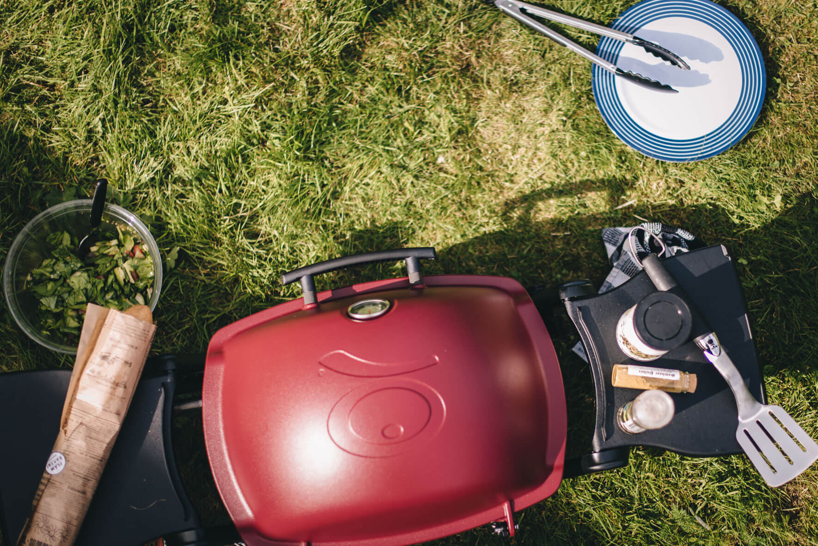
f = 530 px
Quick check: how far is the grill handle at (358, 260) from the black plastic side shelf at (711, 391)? 0.509 metres
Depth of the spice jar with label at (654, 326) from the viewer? 0.653 metres
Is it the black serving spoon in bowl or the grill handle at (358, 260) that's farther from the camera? the black serving spoon in bowl
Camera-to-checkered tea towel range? 0.835 metres
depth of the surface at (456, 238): 0.969 metres
